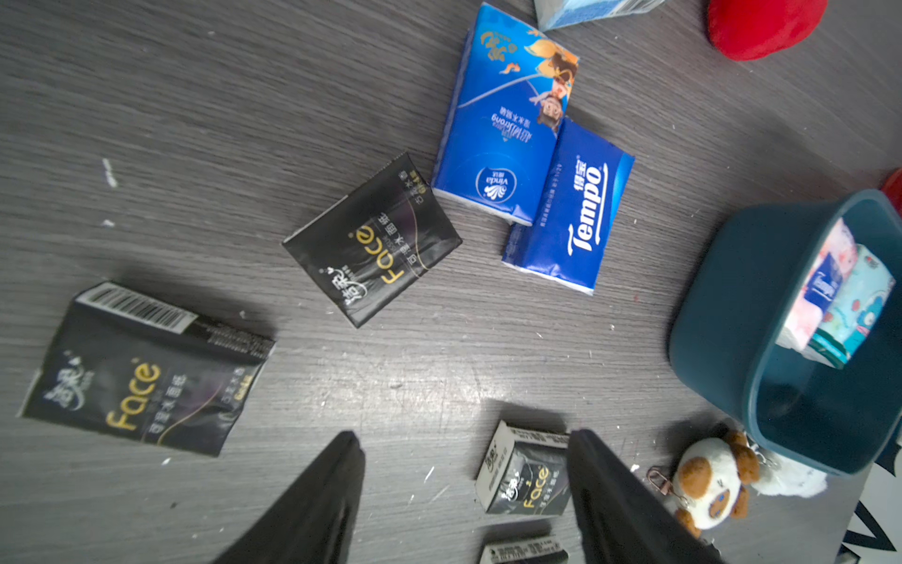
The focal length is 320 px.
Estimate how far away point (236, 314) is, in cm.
14.2
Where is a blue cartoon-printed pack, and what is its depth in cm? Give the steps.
Pixel: (518, 71)
Opposite edges: (452, 99), (558, 129)
Size in pixels = √((558 - 452)² + (129 - 99)²) = 110 px
True size ≈ 5.0 cm
Distance from the camera = focal length · true size / size in pixels = 320 · 5.0 / 110 = 14.5 cm
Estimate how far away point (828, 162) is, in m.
0.28
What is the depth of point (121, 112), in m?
0.12
